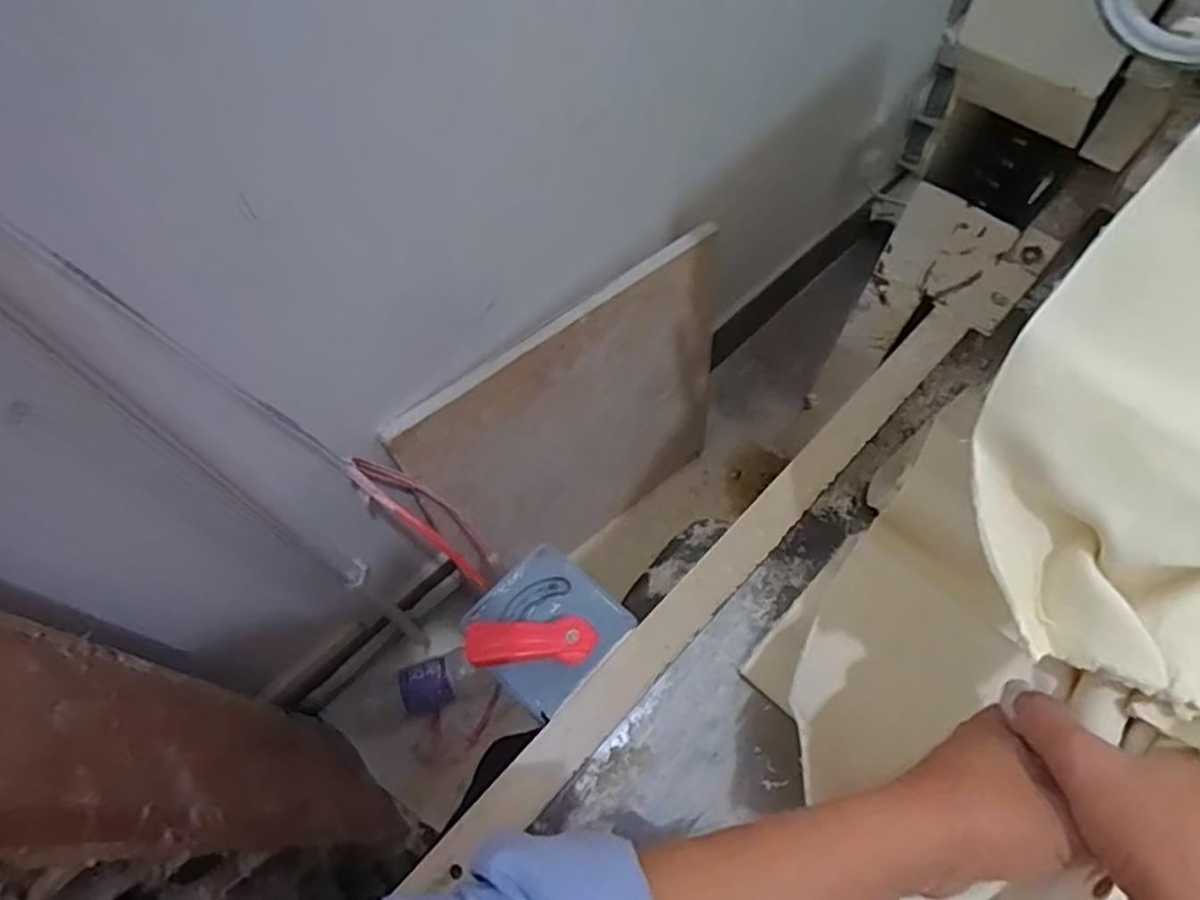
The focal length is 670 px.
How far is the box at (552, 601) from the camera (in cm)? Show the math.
Edges: (592, 578), (498, 680)
Real size ≈ 9.3 cm
Size in pixels = √((592 - 498)² + (680 - 578)²) = 139 px
Depth = focal length · real size / size in pixels = 670 · 9.3 / 139 = 44.8 cm
